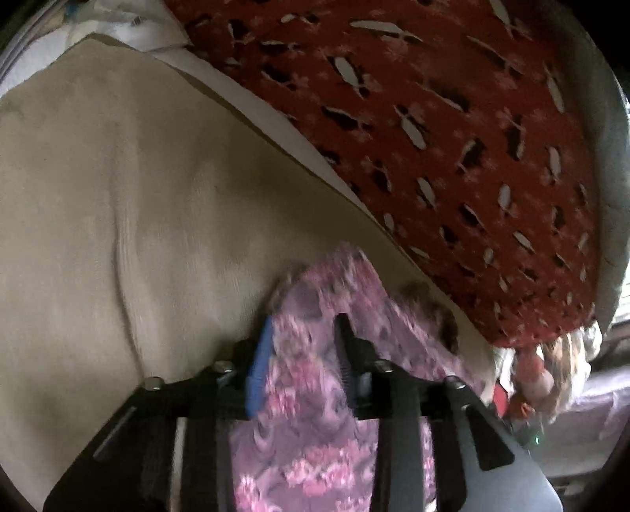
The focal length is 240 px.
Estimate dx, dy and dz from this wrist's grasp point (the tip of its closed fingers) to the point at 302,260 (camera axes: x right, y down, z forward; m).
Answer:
(-0.003, -0.032, 0.044)

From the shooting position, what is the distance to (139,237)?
0.113m

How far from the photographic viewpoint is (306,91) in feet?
0.636

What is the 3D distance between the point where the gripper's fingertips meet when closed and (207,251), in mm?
70

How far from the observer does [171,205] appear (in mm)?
127

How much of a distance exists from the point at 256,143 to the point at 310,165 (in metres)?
0.067

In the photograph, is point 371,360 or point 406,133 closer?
point 371,360

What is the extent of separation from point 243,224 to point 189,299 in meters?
0.060

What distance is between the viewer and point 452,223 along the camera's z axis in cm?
24.5

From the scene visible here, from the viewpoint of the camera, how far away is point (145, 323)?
106mm

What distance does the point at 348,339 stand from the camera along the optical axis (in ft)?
0.337

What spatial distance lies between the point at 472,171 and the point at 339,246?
15.1 centimetres

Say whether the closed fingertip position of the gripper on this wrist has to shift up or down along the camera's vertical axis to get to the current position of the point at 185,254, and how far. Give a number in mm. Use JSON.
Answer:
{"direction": "up", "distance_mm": 36}

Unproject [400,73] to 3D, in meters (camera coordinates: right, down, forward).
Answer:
(0.075, -0.147, 0.142)

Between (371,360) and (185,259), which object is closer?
(371,360)

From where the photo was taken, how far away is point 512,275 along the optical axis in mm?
246

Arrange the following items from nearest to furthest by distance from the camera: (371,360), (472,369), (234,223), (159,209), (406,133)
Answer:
(371,360) < (159,209) < (234,223) < (406,133) < (472,369)

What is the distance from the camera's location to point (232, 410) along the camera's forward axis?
67mm

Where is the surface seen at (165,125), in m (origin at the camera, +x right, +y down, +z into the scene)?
(-0.103, -0.095, 0.134)

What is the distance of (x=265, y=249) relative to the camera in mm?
159

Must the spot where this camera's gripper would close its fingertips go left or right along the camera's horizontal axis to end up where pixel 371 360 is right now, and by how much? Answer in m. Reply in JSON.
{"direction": "right", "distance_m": 0.026}

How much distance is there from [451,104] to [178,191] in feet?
0.705

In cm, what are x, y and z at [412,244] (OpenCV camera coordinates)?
(14.3, -1.6, 30.6)

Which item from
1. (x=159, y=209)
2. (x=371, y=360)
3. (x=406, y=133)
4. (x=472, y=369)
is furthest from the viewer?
(x=472, y=369)

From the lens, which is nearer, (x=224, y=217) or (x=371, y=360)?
(x=371, y=360)

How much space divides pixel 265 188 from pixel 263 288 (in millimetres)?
73

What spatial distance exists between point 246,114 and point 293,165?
0.237ft
